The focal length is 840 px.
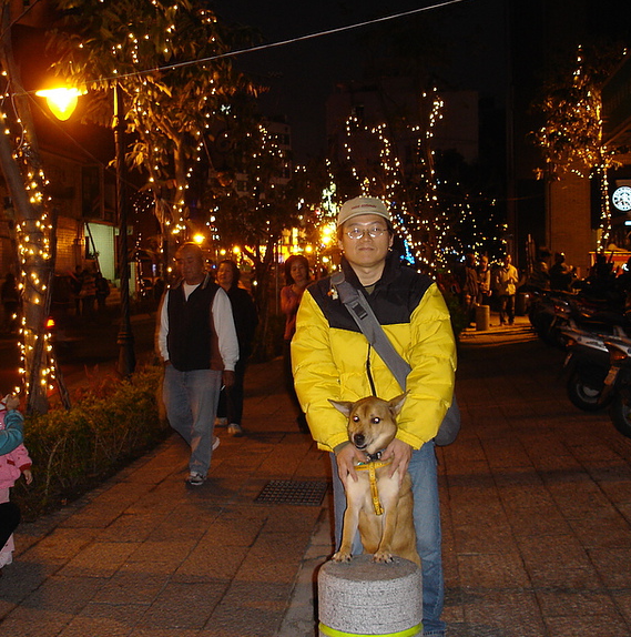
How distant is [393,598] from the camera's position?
3048mm

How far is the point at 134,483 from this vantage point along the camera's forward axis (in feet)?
23.8

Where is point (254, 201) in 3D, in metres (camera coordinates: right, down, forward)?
(-1.32, -2.53, 18.21)

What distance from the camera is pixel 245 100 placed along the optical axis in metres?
13.1

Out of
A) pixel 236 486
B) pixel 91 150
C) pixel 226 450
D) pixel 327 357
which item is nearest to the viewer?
pixel 327 357

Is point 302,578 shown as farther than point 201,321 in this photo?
No

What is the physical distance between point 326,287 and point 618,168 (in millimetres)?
21312

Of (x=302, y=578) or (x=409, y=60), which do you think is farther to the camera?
(x=409, y=60)

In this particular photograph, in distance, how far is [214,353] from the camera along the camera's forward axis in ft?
23.5

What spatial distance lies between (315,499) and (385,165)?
2186 centimetres

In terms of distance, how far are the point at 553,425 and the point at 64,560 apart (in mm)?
5991

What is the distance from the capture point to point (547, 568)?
503 cm

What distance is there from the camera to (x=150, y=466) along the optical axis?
7906mm

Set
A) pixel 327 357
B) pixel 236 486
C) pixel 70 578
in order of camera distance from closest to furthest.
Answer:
pixel 327 357 → pixel 70 578 → pixel 236 486

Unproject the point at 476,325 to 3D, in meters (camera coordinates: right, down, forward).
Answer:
(4.64, 0.21, 24.33)

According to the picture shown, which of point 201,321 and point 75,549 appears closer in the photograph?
point 75,549

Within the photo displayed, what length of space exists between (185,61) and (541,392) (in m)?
6.65

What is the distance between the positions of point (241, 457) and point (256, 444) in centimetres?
65

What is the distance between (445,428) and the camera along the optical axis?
369 cm

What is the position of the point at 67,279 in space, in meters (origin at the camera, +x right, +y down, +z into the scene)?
(-7.65, -1.21, 25.90)

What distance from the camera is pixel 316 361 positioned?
362 cm

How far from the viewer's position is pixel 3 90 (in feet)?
27.4

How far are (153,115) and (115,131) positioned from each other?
2.53 ft
